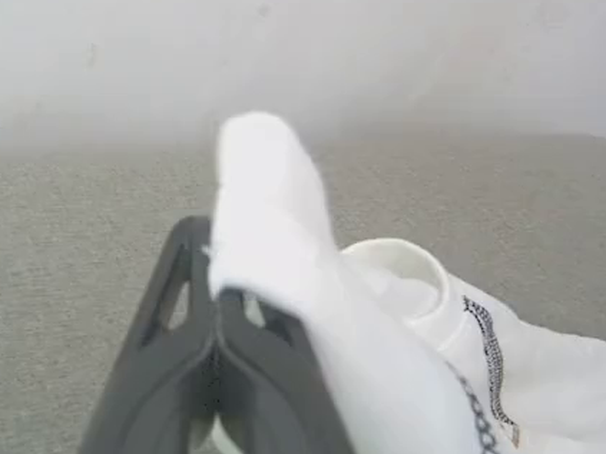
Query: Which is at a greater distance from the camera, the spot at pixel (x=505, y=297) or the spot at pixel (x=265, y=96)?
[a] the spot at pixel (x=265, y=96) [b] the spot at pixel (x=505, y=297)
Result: [a]
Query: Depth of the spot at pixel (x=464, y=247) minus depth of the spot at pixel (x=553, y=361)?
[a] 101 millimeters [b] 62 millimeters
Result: [b]
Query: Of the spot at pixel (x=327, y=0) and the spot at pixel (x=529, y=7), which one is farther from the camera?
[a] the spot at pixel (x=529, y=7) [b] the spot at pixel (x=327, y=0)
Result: [a]
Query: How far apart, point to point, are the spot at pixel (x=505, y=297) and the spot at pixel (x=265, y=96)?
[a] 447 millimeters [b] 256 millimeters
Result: [b]
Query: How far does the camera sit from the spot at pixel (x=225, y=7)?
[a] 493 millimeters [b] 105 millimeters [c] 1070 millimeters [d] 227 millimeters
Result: [a]
